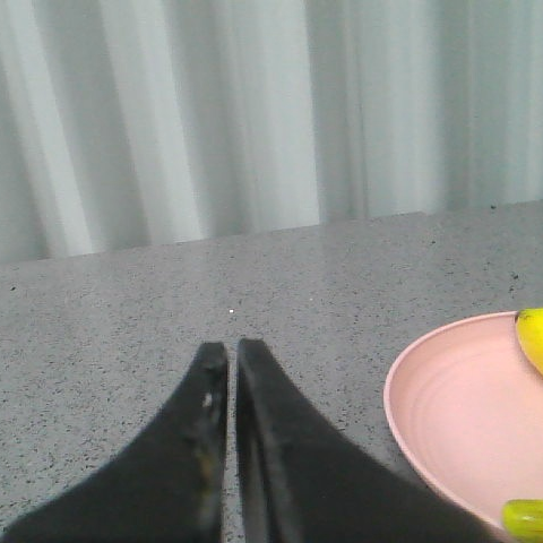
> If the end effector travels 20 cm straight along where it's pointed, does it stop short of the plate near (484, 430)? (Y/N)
N
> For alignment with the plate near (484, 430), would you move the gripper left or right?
right
